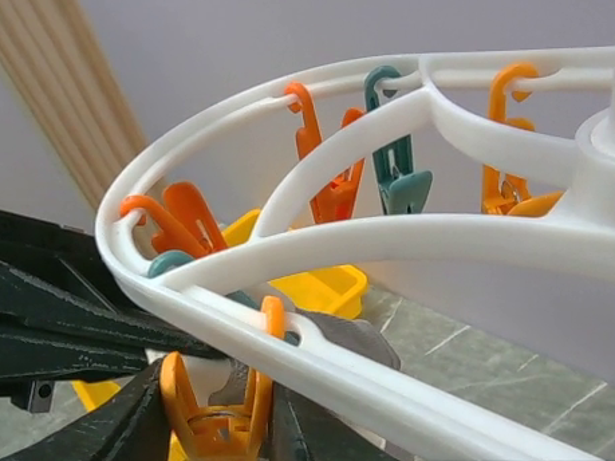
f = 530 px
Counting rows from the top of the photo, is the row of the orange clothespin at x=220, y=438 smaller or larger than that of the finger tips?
Larger
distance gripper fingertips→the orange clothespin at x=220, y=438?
About 0.020 m
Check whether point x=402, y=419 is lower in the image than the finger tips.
Yes
